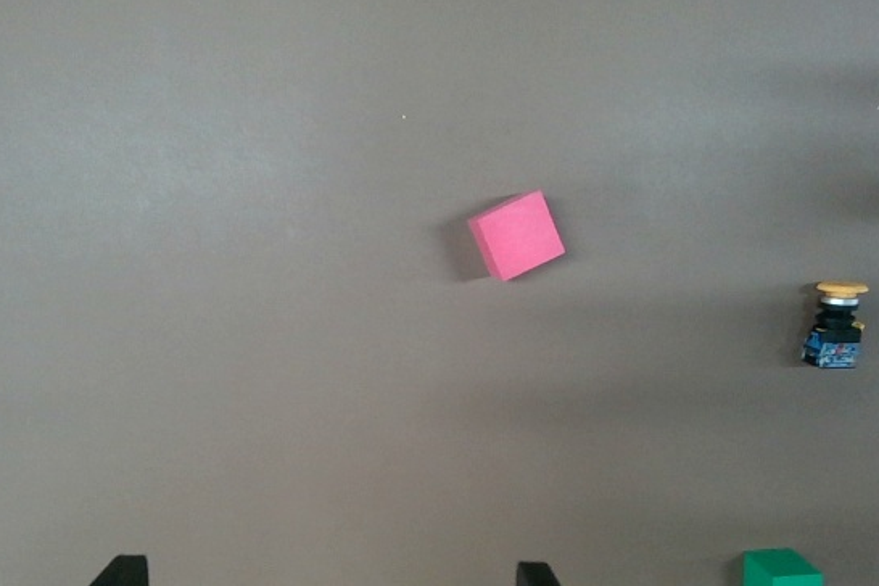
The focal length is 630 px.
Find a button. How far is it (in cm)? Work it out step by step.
Position in the image: (834, 326)
Edge pixels: (828, 367), (840, 284)
Apparent span = √((840 - 828)² + (367 - 284)²) = 84 px
Real span ≈ 7.9 cm
Distance = focal length × real span / apparent span = 630 × 7.9 / 84 = 59.2 cm
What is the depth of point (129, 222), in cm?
60.0
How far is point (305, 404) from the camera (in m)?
0.638
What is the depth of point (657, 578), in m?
0.674
